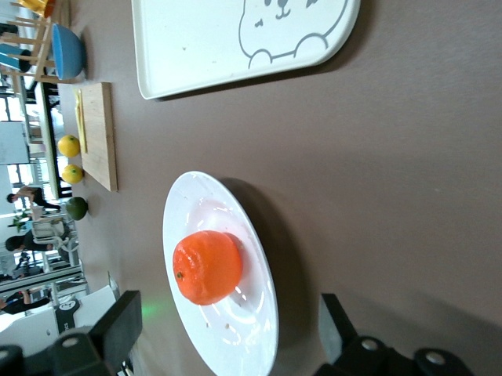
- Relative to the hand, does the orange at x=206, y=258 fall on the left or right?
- For the orange at x=206, y=258, it's left.
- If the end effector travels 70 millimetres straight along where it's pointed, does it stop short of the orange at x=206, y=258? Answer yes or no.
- yes
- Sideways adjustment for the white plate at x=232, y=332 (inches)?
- Roughly 0.4 inches to the left.
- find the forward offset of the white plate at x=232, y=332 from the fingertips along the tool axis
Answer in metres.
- The white plate at x=232, y=332: 0.166 metres.
